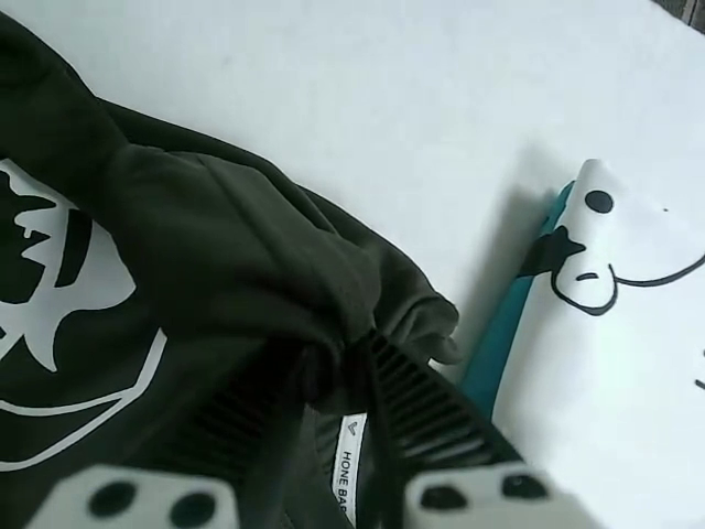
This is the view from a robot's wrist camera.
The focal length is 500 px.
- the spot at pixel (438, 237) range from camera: 228 millimetres
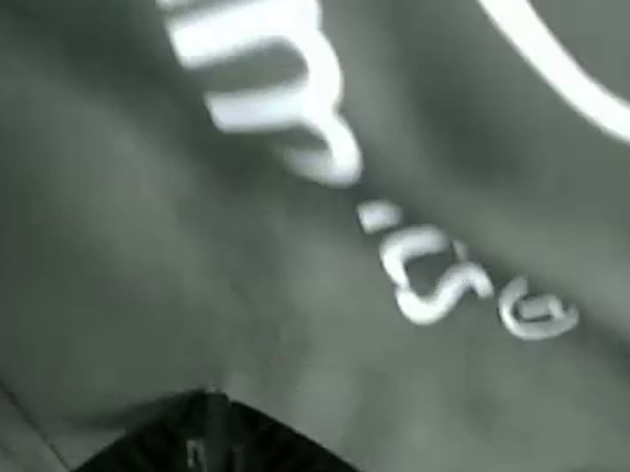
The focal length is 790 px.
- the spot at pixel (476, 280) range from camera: 127 millimetres
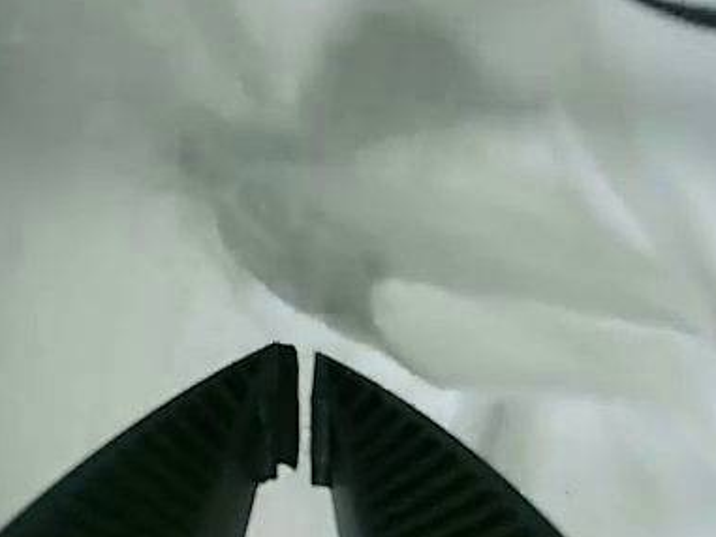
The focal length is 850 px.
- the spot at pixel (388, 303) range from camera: 175 millimetres
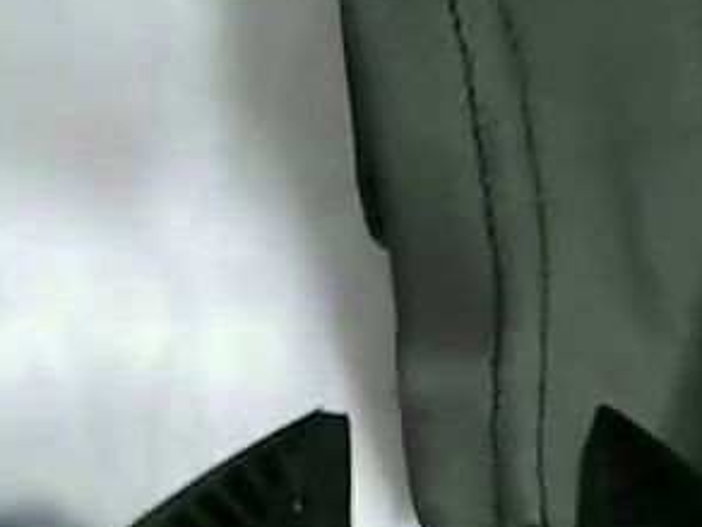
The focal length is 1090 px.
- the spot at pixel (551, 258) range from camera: 167 millimetres
